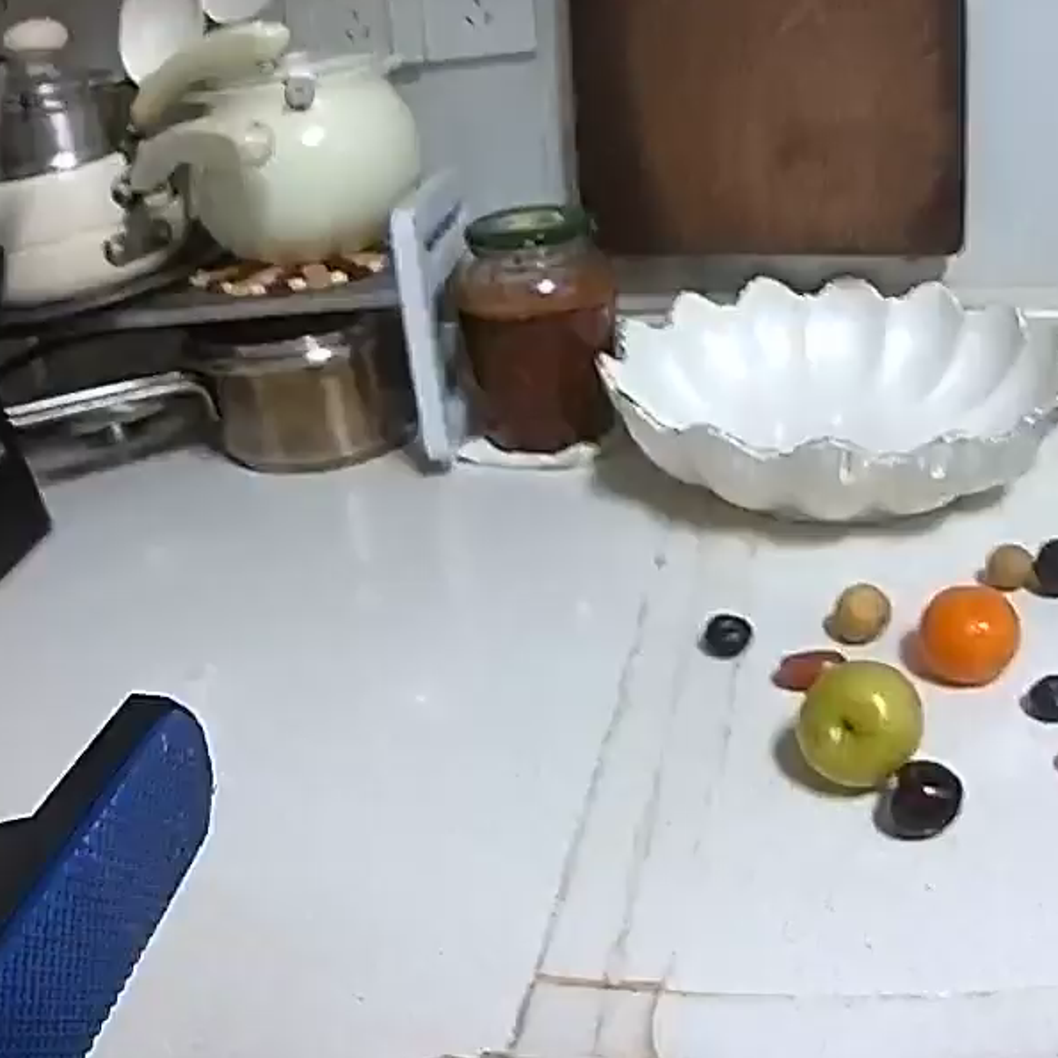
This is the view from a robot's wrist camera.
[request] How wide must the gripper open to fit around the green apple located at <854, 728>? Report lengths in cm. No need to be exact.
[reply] Approximately 5 centimetres
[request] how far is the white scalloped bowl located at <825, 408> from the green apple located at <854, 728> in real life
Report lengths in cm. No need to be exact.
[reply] Approximately 36 centimetres
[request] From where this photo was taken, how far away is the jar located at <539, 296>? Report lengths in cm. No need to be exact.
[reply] Approximately 65 centimetres
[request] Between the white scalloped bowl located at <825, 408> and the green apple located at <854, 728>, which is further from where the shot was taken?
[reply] The white scalloped bowl
